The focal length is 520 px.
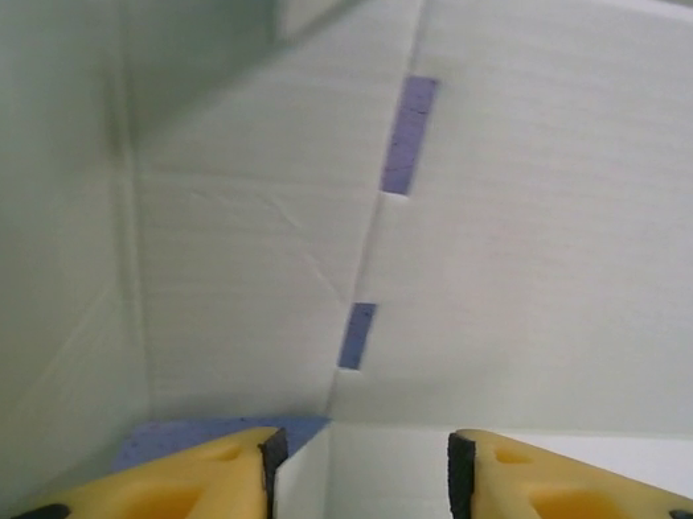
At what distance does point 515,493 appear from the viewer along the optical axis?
65 millimetres

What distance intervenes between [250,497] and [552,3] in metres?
0.083

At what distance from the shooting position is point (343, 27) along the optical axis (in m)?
0.073

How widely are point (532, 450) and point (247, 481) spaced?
4.3 centimetres

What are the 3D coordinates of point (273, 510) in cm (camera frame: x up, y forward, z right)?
(-4.3, 8.8, -1.3)

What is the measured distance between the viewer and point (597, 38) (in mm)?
75

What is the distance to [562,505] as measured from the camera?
6.8 cm

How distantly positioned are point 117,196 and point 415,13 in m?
0.055

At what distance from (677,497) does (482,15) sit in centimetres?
7.0

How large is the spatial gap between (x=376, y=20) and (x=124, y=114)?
0.040 m

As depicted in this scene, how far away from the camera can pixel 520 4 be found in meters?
0.072

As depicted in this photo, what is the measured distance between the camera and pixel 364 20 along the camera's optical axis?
2.86 inches

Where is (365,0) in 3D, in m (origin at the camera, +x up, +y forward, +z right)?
(0.036, 0.071, 0.003)

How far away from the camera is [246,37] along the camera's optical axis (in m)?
0.073

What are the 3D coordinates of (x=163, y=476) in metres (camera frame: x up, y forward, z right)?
(-0.030, 0.072, -0.026)

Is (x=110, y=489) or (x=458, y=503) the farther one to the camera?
(x=458, y=503)

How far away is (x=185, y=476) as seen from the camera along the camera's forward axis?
7.2cm

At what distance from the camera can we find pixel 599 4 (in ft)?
0.239
